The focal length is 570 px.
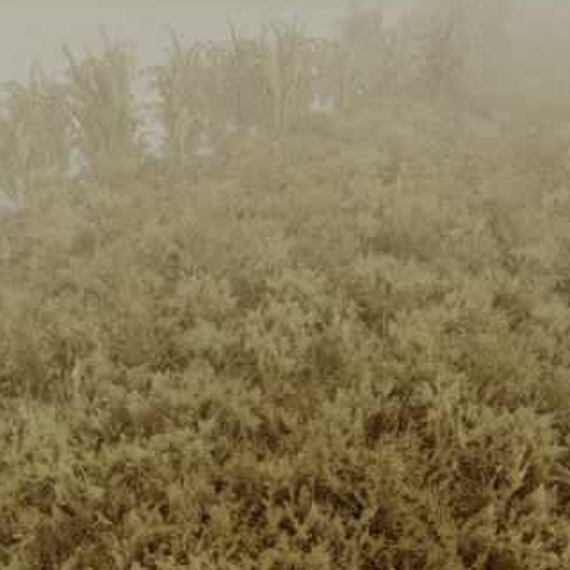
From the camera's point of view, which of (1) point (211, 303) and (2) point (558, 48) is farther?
(2) point (558, 48)

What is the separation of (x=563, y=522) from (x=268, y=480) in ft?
5.69

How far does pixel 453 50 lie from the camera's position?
11080mm

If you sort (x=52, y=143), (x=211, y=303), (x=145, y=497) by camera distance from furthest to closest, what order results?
(x=52, y=143)
(x=211, y=303)
(x=145, y=497)

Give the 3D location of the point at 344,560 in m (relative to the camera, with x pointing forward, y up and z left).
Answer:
(3.02, -1.42, -0.30)

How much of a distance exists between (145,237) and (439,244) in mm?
3198

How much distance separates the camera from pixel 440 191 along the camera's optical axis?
724 cm

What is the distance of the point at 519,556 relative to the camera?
3.30m

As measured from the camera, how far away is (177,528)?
3.31 metres

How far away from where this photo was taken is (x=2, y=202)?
796cm

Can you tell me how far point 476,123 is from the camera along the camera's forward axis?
384 inches

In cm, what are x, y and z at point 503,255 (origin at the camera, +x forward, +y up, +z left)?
(634, 33, -236)

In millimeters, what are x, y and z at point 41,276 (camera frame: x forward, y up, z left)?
(5421, 82, 2372)

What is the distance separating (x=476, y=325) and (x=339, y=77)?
704 centimetres

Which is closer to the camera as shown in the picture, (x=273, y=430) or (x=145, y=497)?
(x=145, y=497)

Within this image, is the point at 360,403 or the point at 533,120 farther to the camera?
the point at 533,120

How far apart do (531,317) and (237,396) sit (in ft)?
9.73

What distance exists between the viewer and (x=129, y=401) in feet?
14.0

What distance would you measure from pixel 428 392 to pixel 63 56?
19.1 m

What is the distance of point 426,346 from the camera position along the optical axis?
438cm

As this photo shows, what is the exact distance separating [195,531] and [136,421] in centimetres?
105

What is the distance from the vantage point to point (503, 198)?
696 centimetres

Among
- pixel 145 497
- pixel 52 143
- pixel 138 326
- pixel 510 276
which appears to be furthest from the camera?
pixel 52 143
